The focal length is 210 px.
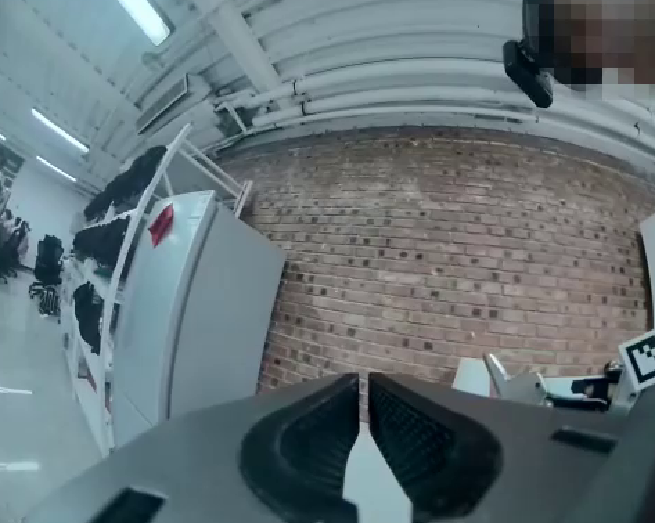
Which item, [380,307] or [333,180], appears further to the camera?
[333,180]

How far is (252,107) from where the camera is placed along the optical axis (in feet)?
4.586

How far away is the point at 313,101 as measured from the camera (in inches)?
50.02

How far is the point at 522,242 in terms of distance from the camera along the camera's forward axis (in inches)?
29.61

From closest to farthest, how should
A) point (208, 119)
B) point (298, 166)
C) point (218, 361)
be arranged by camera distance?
1. point (218, 361)
2. point (298, 166)
3. point (208, 119)

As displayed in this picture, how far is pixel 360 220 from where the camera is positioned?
1.135 metres

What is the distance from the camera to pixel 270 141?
1.770 meters

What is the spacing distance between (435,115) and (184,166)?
169.0 cm

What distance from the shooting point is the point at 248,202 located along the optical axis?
5.153 ft

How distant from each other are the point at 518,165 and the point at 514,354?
106.9 centimetres

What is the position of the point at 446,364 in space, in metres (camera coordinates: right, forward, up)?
(0.504, 0.750, -0.452)

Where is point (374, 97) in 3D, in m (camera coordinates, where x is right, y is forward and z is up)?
(0.259, 1.086, 1.028)

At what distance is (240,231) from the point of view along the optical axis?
2.801 ft

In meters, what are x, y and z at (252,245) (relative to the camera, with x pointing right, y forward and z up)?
(-0.337, 0.930, 0.072)

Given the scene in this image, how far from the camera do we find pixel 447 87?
0.893 metres

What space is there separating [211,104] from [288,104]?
0.755 metres

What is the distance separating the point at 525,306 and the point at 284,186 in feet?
5.309

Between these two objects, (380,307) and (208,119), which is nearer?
(380,307)

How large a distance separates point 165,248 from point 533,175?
1844 millimetres

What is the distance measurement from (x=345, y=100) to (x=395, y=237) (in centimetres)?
96.9

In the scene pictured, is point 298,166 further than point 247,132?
No

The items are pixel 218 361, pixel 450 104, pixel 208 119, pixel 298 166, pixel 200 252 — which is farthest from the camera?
pixel 208 119

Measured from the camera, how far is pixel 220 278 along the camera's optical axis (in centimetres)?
78.7
